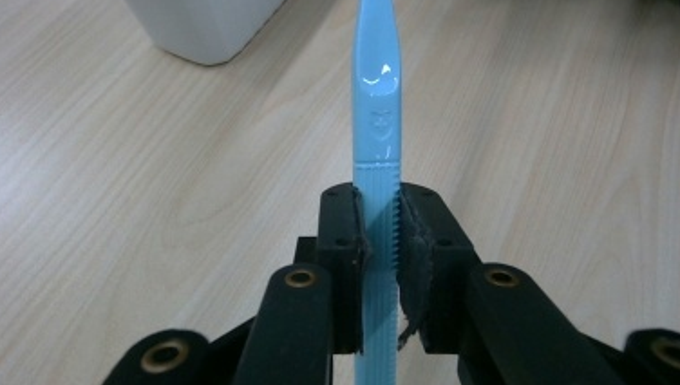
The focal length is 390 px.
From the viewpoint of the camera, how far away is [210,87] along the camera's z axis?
0.803 ft

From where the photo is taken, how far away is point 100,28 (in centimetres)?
27.8

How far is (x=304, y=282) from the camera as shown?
67 millimetres

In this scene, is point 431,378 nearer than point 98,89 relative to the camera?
Yes

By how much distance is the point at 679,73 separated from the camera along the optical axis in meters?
0.221

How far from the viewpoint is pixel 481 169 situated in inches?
8.08

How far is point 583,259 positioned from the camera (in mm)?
181

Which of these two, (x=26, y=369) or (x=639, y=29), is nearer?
(x=26, y=369)

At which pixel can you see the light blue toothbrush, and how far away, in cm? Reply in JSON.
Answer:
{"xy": [377, 87], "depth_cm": 8.2}

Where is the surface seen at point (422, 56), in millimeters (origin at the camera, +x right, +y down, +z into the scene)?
(51, -84, 242)

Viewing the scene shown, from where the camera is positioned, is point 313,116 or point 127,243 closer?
point 127,243

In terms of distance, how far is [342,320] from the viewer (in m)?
0.072

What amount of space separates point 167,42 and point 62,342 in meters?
0.176

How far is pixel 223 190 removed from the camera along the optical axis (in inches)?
8.32

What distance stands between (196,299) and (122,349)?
0.038 m

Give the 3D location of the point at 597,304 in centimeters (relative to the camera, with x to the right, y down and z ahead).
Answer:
(11.4, 5.0, 17.2)

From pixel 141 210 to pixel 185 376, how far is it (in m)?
0.179

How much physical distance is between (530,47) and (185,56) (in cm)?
21.7
